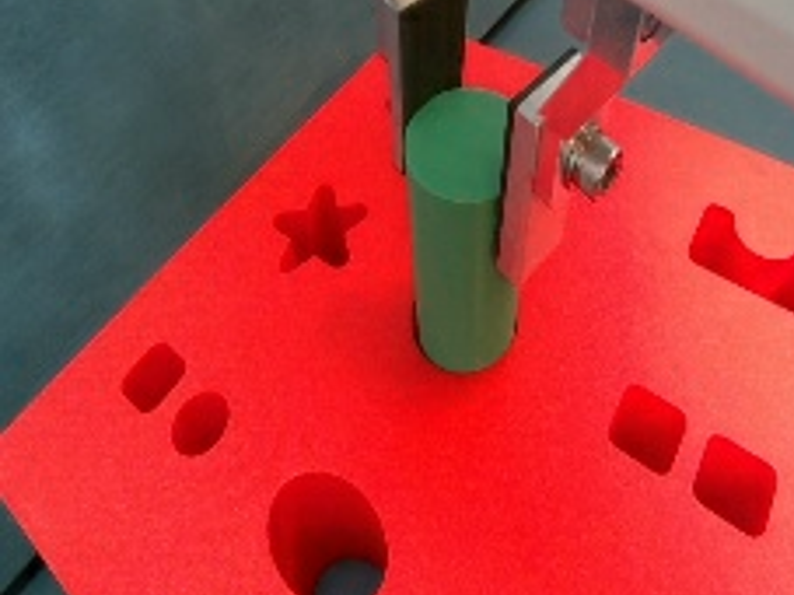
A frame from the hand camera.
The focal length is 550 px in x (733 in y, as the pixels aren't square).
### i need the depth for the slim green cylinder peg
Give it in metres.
0.138m

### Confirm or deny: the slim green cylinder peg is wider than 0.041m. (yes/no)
no

